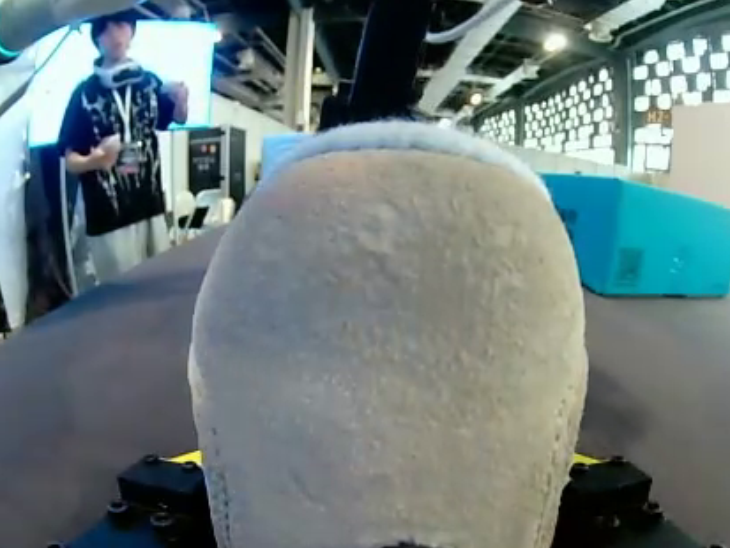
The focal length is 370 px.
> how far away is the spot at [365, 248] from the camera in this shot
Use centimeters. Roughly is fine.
That's 5 centimeters.
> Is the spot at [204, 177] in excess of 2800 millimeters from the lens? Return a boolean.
True
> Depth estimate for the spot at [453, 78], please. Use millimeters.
The depth is 6513 millimeters.
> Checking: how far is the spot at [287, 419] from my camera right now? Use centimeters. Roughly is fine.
Somewhere near 5 centimeters.
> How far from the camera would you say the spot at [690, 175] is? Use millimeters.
Depth: 3826 millimeters.
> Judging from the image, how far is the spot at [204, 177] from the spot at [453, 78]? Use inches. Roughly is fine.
roughly 198 inches
